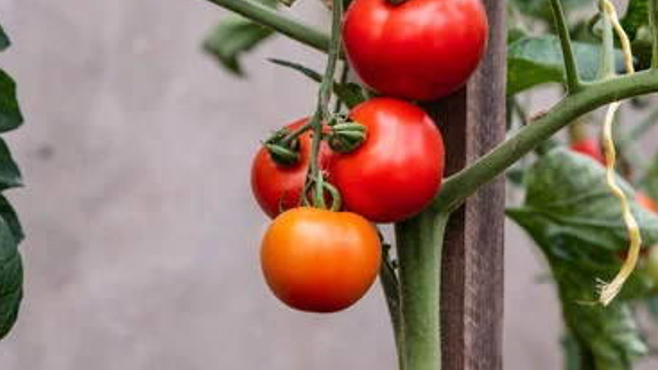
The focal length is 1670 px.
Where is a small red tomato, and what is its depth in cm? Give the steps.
Location: (416, 40)
Edges: (346, 52), (486, 26)
Apparent span = √((486 - 346)² + (52 - 26)²) = 142 px
Physical span ≈ 6.0 cm
Depth = focal length · physical span / apparent span = 1670 · 6.0 / 142 = 70.6 cm
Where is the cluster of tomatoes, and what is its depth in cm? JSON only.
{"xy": [379, 56], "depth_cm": 70.2}
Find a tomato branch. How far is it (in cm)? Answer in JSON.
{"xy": [553, 126], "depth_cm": 71.3}
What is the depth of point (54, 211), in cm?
102.1
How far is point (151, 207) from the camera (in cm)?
109.3
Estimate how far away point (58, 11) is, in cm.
102.4
